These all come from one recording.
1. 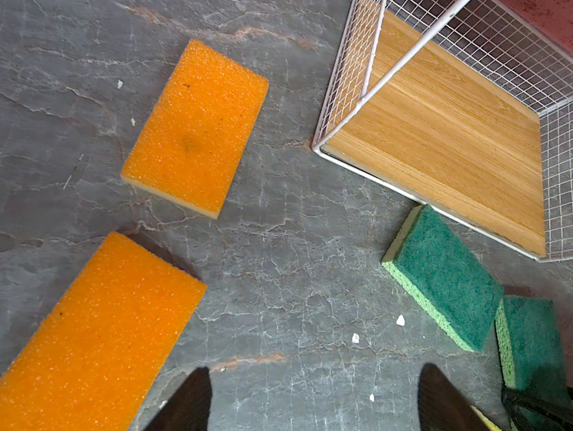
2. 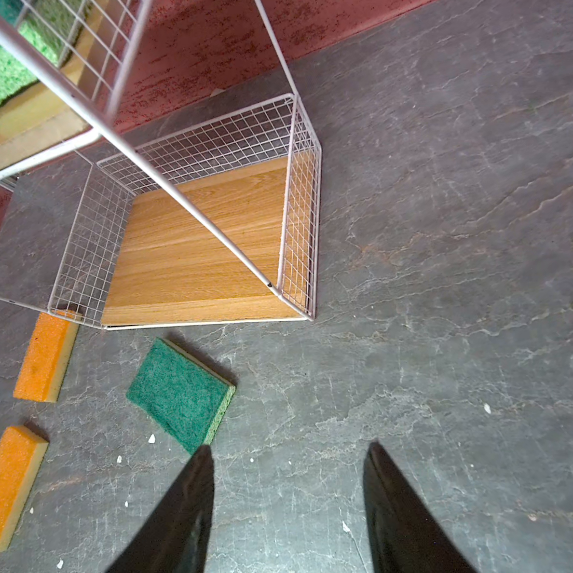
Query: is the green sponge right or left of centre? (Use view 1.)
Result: right
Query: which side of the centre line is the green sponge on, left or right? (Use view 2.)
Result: left
